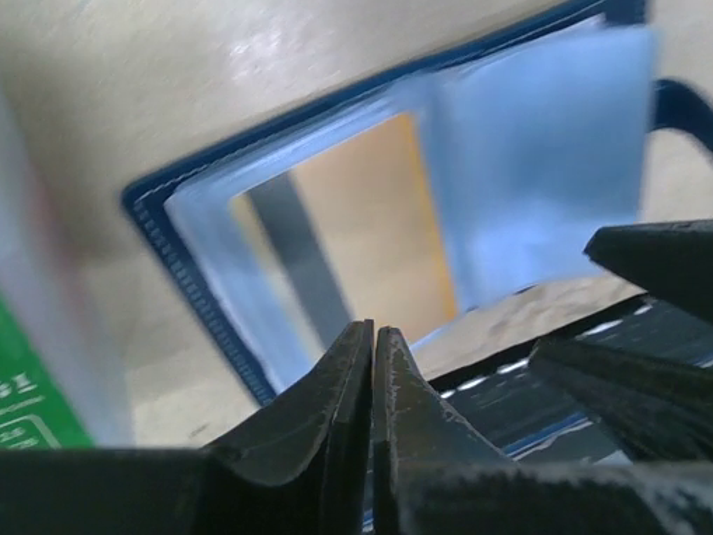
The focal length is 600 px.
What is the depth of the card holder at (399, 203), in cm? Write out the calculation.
Physical size ≈ 17.3 cm
Edges: (186, 296), (691, 88)
Size in the image = √((691 - 186)² + (296 - 88)²) = 546 px
Depth = focal length × physical size / size in the image = 600 × 17.3 / 546 = 19.0 cm
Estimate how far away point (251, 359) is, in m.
0.190
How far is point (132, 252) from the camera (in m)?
0.159
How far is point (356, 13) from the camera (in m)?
0.149
